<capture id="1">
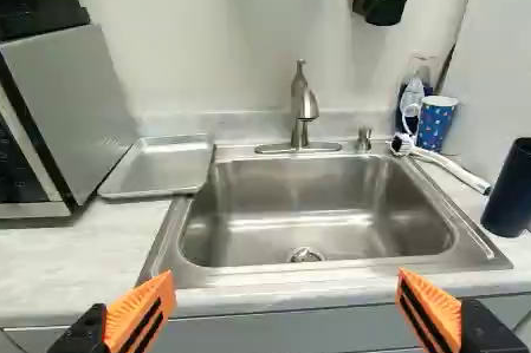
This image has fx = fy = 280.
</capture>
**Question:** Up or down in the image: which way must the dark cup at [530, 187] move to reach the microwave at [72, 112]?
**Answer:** up

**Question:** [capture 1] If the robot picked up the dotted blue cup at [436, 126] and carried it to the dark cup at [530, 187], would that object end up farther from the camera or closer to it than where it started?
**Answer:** closer

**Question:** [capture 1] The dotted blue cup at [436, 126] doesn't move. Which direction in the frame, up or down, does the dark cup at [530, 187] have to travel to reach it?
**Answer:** up

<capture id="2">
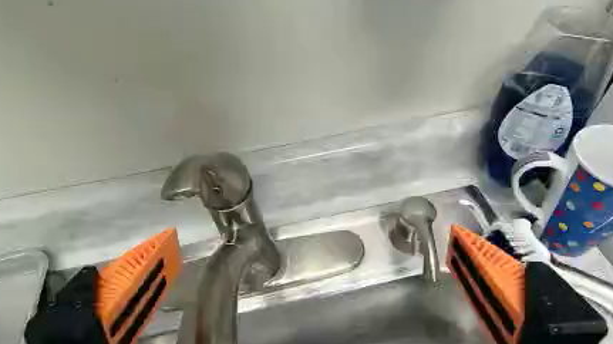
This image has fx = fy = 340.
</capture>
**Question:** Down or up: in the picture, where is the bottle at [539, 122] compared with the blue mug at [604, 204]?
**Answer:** up

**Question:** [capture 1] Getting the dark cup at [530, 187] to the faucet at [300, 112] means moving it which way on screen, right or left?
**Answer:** left

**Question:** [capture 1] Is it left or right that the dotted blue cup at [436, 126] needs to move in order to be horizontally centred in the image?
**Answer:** left

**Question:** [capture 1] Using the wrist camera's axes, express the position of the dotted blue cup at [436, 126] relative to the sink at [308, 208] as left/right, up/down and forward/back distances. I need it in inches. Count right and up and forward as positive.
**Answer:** [+12.9, +8.4, -5.4]

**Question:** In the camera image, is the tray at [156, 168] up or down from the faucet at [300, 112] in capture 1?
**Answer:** down

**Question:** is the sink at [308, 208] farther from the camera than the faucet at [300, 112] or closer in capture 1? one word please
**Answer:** farther

